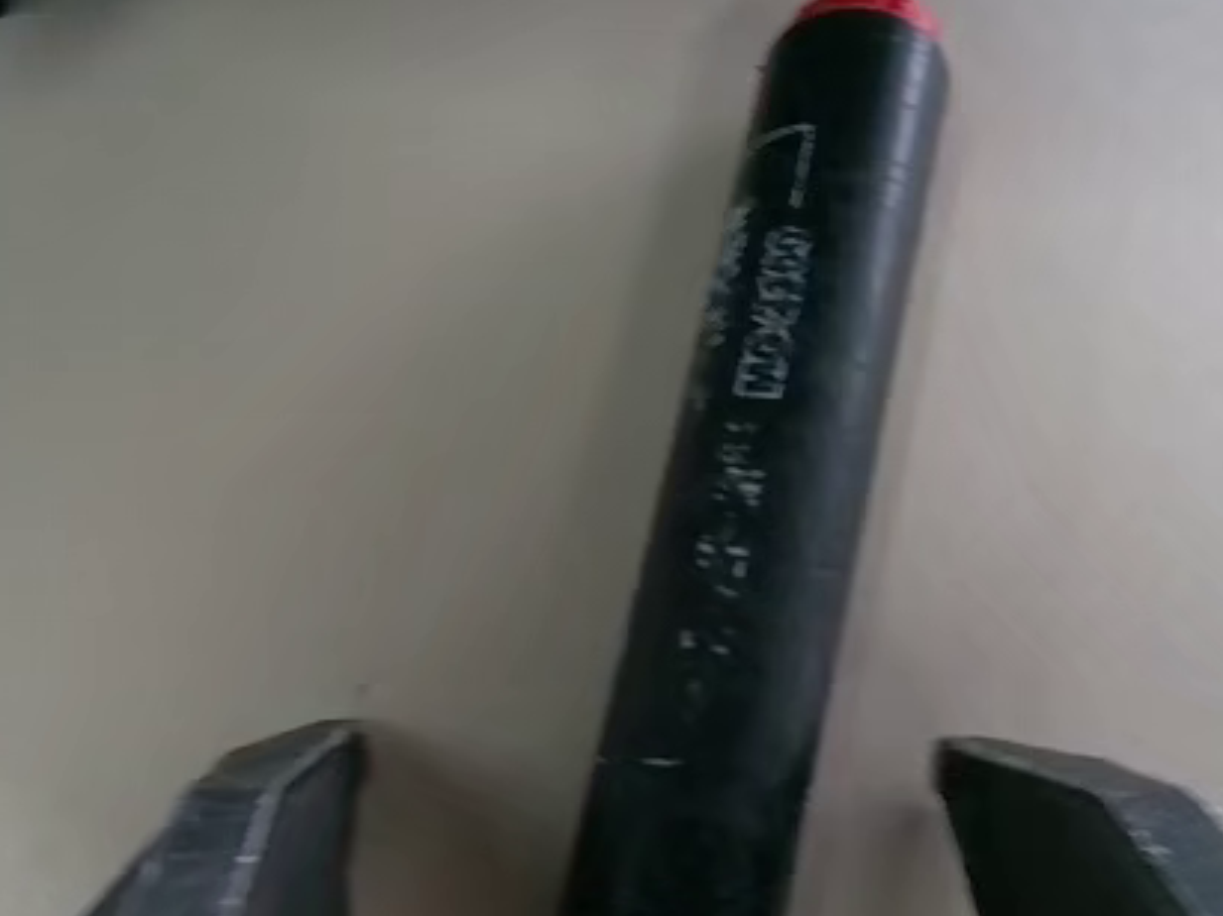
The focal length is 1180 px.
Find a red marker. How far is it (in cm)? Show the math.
Pixel: (745, 575)
Opposite edges: (624, 642), (832, 684)
Size in pixels = √((832 - 624)² + (684 - 642)²) = 212 px
Physical size ≈ 1.7 cm
Distance from the camera = focal length · physical size / size in pixels = 1180 · 1.7 / 212 = 9.5 cm
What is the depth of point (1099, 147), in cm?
11.8
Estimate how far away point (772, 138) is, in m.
0.106
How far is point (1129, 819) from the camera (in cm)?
7.5
